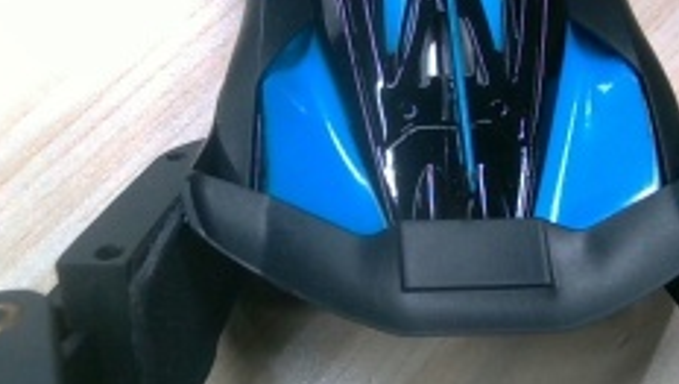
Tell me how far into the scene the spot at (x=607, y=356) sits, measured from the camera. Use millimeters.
Approx. 100 mm.
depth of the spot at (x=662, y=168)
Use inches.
Approx. 3 in.
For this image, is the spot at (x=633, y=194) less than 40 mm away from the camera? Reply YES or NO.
NO.
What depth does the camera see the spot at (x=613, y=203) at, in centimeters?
Approx. 8 cm.
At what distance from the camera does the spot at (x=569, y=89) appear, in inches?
Approx. 3 in.
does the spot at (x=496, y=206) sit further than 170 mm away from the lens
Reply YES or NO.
NO.
